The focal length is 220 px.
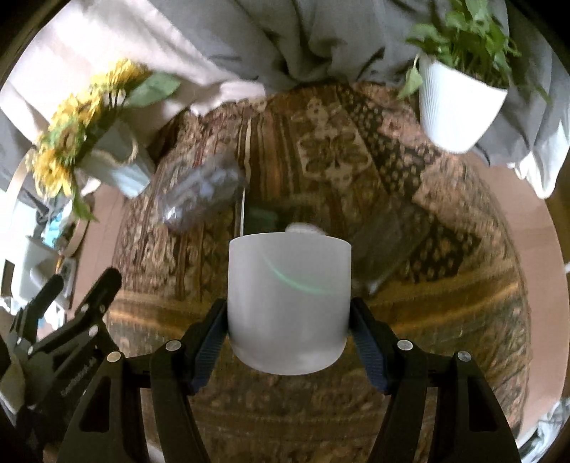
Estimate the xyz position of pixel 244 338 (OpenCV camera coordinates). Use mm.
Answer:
(-19, 43, 93)

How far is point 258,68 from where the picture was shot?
290mm

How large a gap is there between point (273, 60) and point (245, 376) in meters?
0.459

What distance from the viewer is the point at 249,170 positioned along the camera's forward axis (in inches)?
12.78

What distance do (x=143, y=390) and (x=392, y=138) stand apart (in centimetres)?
55.3

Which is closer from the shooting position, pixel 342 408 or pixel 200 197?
pixel 342 408

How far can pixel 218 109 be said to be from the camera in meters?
0.407

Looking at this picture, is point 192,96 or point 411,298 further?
point 192,96

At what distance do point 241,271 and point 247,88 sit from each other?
423mm

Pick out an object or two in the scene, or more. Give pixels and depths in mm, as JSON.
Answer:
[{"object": "patterned brown carpet", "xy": [356, 171], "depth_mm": 282}, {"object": "plain white plastic cup", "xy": [289, 303], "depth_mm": 88}]

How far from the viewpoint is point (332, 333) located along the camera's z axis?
0.091 metres

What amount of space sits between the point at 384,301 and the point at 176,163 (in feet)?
1.420

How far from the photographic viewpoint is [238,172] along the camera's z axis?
0.266m

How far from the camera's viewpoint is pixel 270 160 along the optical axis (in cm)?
32.3

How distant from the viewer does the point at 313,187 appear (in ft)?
0.940

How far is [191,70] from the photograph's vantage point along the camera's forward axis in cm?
28.3

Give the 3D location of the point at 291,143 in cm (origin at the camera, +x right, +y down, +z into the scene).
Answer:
(0.7, -16.3, 32.9)

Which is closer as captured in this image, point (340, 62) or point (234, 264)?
point (234, 264)
